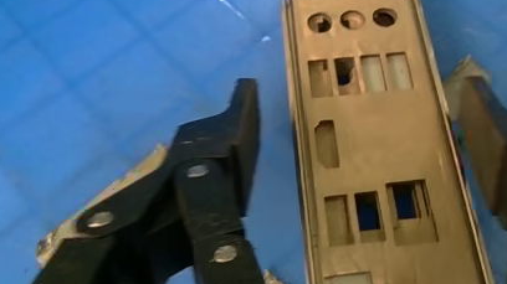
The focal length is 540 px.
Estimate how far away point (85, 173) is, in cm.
17.6
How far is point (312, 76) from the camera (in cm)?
17.6
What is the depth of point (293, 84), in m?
0.172
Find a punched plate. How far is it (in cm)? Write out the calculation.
Location: (394, 249)
Opposite edges: (298, 172), (456, 157)
Apparent size = √((456 - 298)² + (172 - 157)²) = 159 px
Real size ≈ 4.6 cm
Distance = focal length × real size / apparent size = 540 × 4.6 / 159 = 15.6 cm
